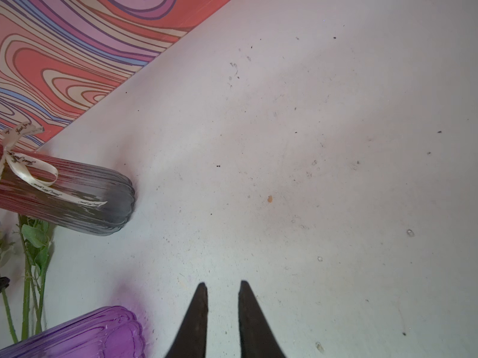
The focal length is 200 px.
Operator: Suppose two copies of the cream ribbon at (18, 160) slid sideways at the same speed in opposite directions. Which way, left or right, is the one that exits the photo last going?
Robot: right
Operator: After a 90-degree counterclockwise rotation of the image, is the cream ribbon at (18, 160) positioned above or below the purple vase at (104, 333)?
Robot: below
